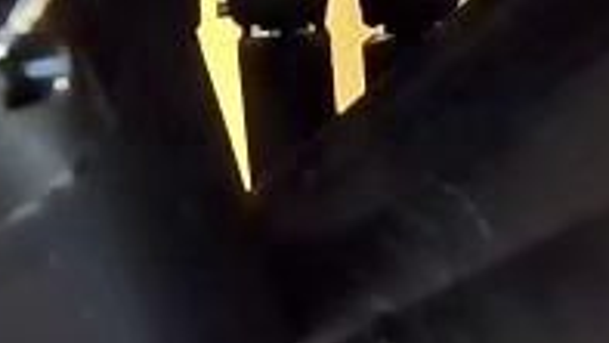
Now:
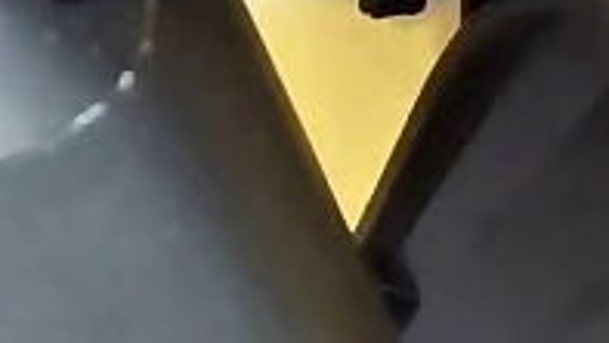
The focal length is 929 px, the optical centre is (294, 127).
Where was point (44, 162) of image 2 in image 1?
moved
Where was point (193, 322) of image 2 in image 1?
moved
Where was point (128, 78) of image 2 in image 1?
moved
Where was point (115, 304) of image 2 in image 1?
moved
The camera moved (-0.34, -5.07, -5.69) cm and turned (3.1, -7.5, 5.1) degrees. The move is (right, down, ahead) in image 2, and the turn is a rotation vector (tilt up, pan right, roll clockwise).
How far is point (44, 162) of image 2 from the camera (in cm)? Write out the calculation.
Match in image 1: it moved, so can't triangulate
Depth by eye ≈ 5.5 cm
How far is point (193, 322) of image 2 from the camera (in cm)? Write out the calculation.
Match in image 1: it moved, so can't triangulate
Depth by eye ≈ 6.2 cm
